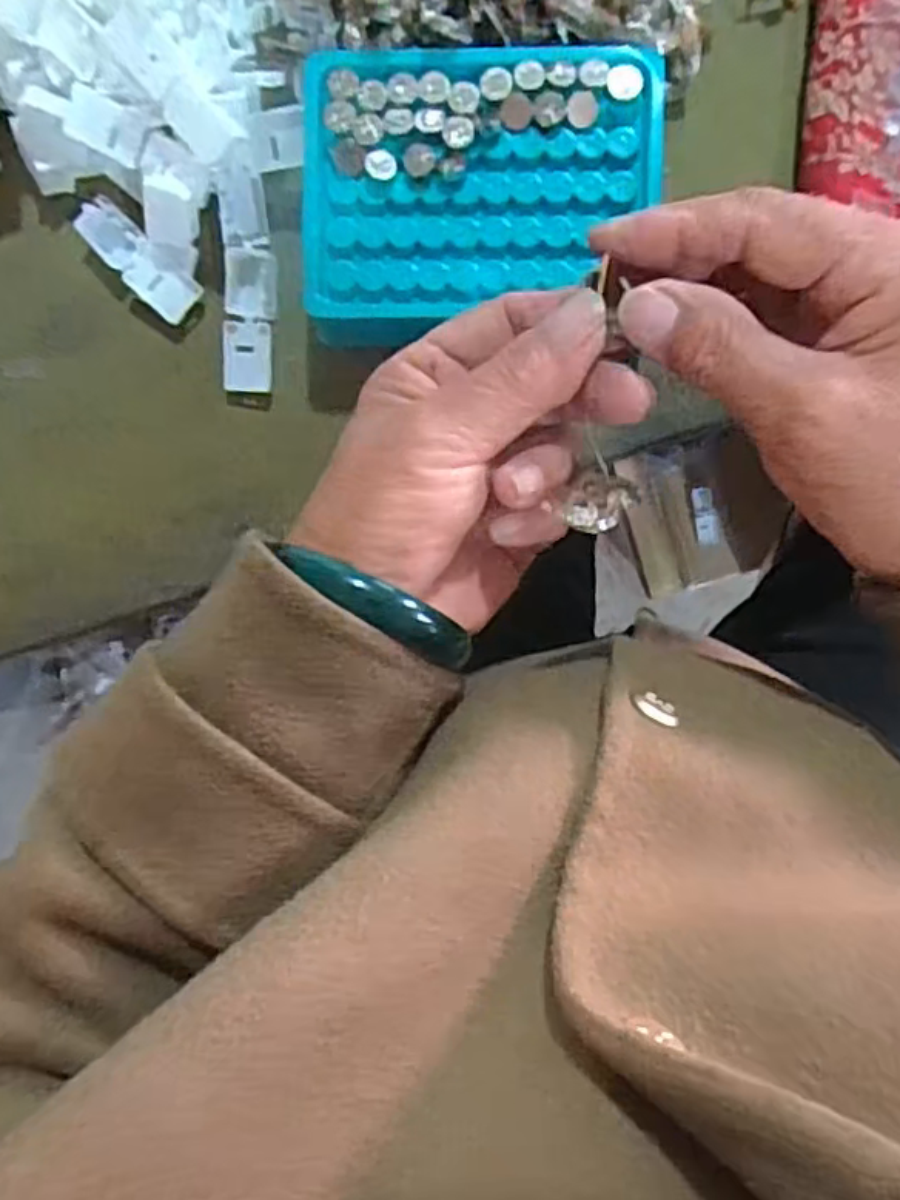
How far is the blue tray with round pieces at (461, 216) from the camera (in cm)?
33.0
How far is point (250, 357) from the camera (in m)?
0.351
